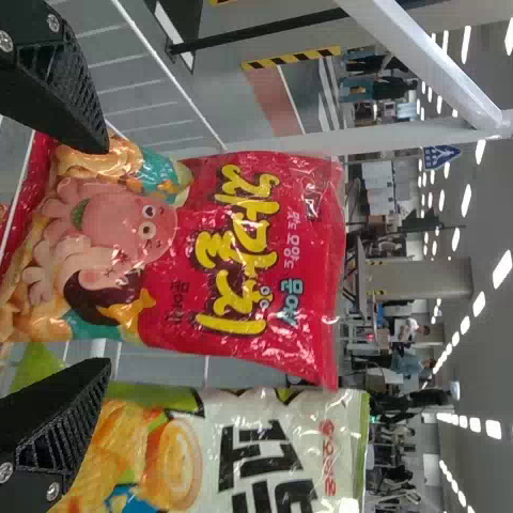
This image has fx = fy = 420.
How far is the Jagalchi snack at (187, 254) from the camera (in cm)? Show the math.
Actual size ≈ 21.6 cm
Edges: (18, 232), (339, 274)
Size in the image = √((339 - 18)² + (274 - 232)²) = 324 px
Distance = focal length · actual size / size in the image = 420 · 21.6 / 324 = 28.0 cm
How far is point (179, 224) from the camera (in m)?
0.266
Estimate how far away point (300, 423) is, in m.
0.266
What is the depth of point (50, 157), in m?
0.276
